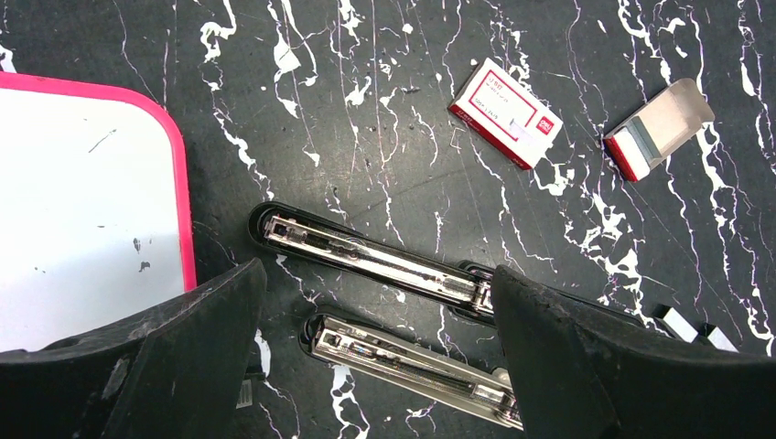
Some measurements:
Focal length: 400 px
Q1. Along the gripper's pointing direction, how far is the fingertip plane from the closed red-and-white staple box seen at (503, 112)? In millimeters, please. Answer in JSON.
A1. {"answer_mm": 136}

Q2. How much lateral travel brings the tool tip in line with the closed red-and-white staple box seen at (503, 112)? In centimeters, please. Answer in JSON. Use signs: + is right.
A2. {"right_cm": 8.2}

